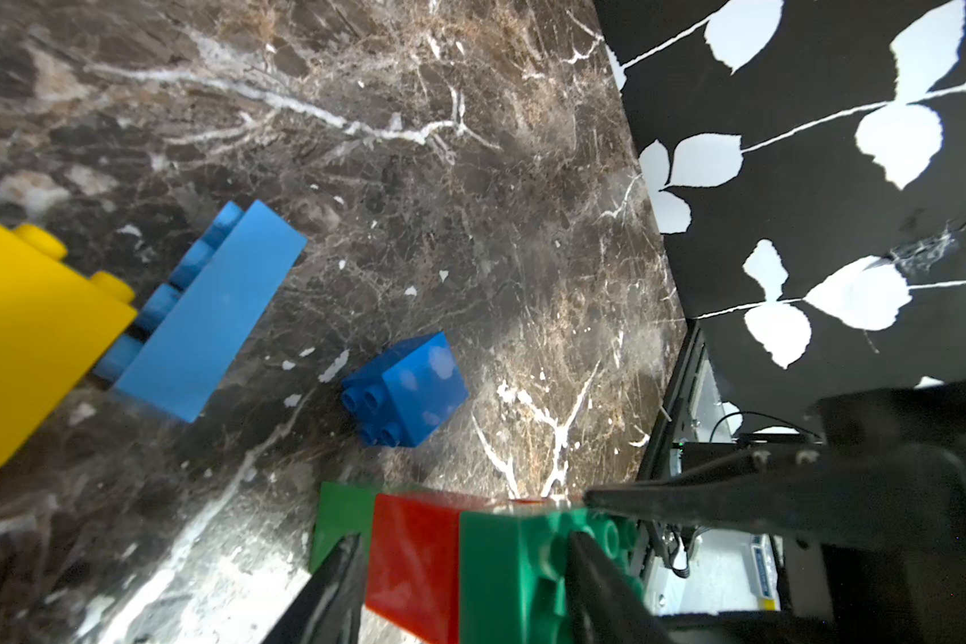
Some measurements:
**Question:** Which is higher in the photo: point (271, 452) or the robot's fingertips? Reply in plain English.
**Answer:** In the photo, point (271, 452) appears higher than the robot's fingertips.

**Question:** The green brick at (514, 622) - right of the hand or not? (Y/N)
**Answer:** Y

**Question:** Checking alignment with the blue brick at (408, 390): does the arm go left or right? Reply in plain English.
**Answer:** The blue brick at (408, 390)? left.

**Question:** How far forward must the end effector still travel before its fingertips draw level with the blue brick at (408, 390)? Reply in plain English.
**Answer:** Still 6.5cm.

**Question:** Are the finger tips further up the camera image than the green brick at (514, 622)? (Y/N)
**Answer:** Y.

